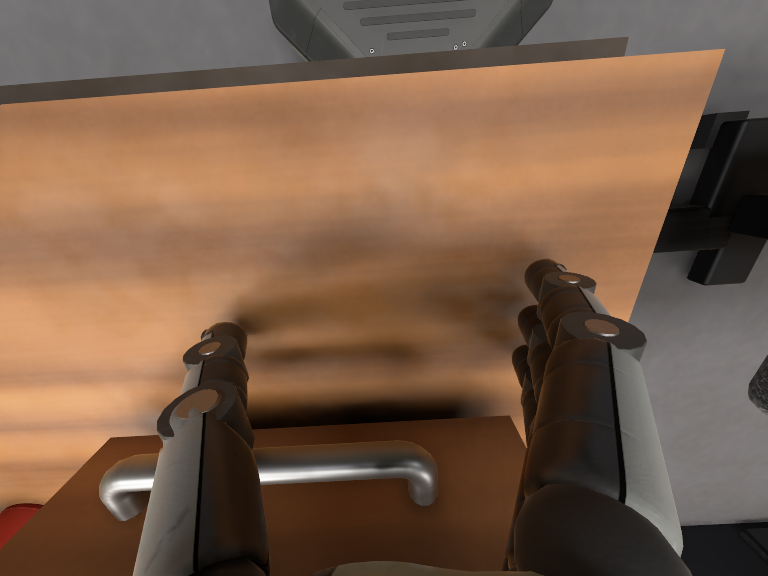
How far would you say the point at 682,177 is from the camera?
0.812 metres

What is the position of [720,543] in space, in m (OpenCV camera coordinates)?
(1.887, 1.433, 1.528)

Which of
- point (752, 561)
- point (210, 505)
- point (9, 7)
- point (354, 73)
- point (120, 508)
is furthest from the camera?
point (752, 561)

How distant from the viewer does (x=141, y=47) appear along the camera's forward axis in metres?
0.674

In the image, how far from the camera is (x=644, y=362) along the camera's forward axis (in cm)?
110.0

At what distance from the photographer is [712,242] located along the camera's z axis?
2.532ft

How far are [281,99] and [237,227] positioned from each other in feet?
0.185

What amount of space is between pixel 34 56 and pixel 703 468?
9.829 feet

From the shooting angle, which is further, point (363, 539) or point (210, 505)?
point (363, 539)

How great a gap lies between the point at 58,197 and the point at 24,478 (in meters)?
0.228

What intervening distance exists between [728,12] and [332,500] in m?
1.265

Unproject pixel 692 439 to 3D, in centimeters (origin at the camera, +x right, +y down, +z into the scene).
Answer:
(146.6, 72.0, 129.5)

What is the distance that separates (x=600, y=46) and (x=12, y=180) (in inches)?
11.01

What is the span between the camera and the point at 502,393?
169 mm

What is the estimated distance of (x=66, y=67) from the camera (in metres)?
0.688

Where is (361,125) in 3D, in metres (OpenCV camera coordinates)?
(-0.009, -0.065, 0.109)

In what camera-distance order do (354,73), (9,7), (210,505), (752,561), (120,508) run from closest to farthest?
1. (210,505)
2. (120,508)
3. (354,73)
4. (9,7)
5. (752,561)

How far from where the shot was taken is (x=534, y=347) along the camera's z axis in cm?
10.7

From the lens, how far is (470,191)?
0.119 metres

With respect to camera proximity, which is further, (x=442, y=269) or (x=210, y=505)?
(x=442, y=269)

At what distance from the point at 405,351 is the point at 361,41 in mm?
568

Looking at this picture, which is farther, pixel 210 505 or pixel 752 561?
pixel 752 561

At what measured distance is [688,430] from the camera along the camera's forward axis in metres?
1.268
